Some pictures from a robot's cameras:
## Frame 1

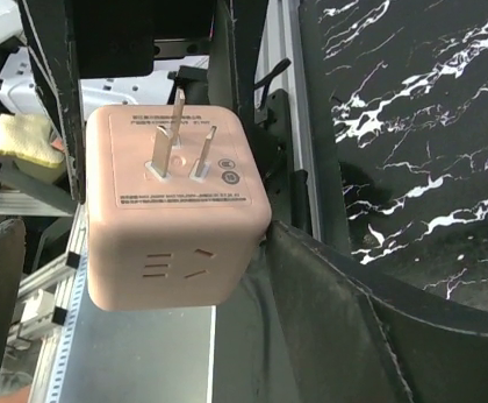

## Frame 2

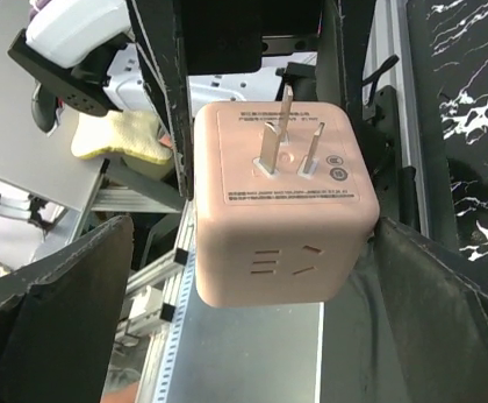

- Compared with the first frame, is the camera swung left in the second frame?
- yes
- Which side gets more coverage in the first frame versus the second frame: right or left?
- right
